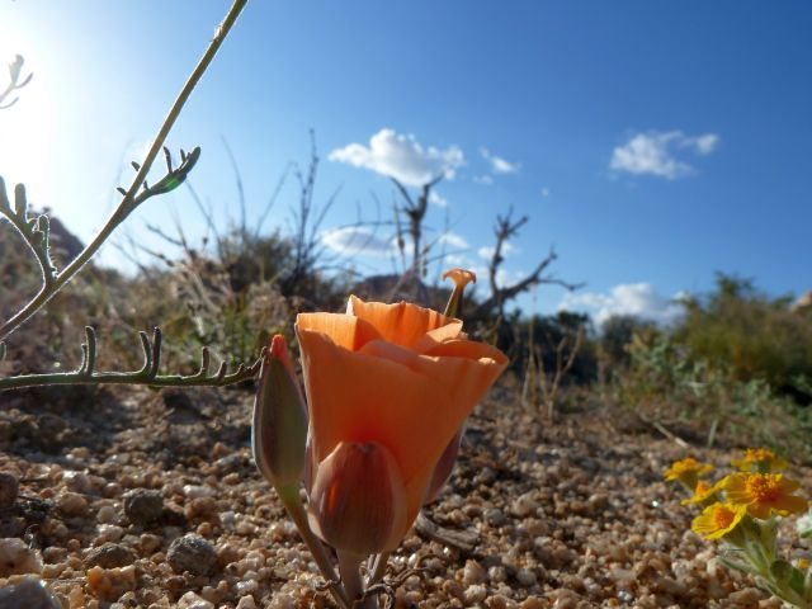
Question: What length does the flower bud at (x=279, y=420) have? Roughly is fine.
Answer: 1 inch

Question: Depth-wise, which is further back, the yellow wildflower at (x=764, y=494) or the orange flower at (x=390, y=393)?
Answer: The yellow wildflower

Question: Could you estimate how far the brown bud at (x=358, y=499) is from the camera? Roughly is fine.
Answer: 6 inches

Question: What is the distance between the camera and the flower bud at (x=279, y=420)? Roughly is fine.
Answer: 6 inches

